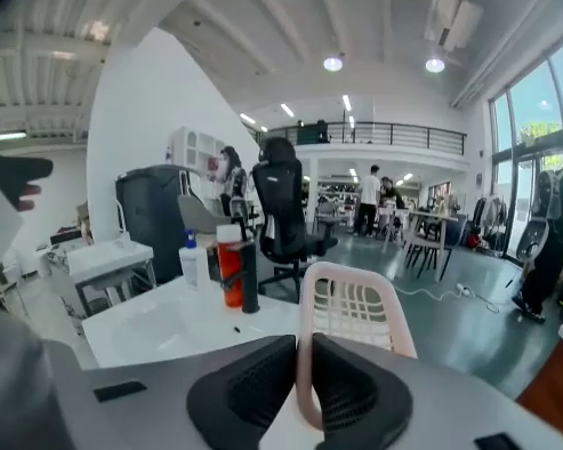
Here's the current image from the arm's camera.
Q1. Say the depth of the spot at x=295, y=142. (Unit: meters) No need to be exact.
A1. 6.39 meters.

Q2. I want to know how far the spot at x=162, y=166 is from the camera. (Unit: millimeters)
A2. 1309 millimeters.

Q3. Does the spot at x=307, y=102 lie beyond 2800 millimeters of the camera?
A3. Yes.

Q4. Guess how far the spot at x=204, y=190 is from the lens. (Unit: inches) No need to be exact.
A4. 117 inches.

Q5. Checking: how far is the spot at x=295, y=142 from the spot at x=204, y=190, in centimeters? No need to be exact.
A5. 463 centimeters.

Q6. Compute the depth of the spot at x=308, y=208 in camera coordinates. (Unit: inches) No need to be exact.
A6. 234 inches.

